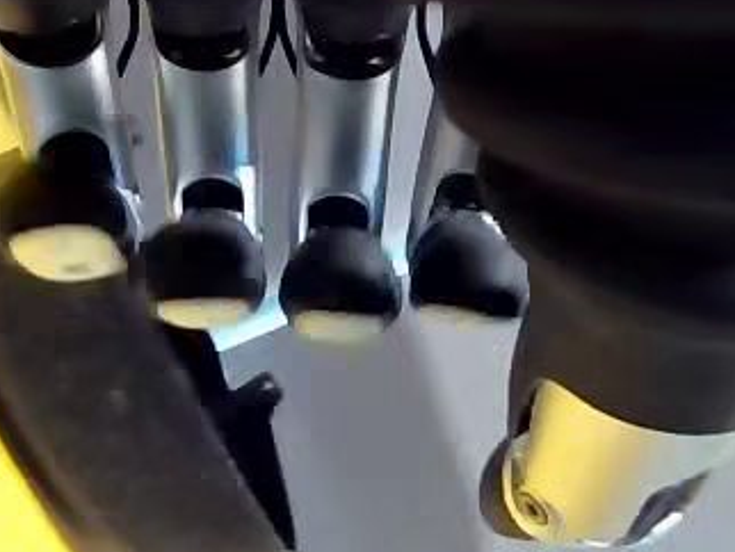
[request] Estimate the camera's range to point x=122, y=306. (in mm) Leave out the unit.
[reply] 148
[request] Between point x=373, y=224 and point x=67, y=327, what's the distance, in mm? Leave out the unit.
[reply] 69
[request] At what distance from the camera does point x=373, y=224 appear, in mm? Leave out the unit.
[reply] 143
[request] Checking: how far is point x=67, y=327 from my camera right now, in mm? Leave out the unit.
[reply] 145
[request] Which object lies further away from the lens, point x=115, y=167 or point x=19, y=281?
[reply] point x=19, y=281
